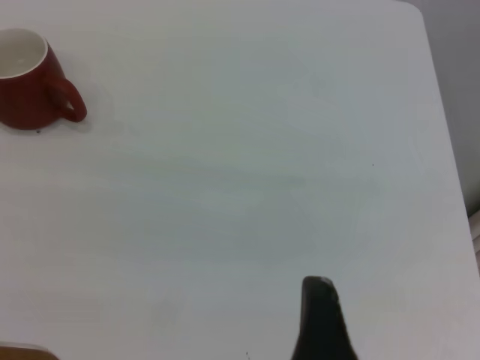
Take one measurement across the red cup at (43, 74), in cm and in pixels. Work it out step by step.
Real size: about 10.2 cm
Opposite edges: (43, 37), (43, 126)
Size in pixels = 126 - 37 = 89 px
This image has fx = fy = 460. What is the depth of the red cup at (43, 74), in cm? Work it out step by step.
Distance from the camera = focal length * real size / size in pixels = 460 * 10.2 / 89 = 52.7 cm
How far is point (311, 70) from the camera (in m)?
0.636
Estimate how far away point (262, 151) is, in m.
0.561
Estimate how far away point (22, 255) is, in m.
0.474
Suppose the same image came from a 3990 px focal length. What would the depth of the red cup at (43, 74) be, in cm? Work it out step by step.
Distance from the camera = focal length * real size / size in pixels = 3990 * 10.2 / 89 = 457.3 cm
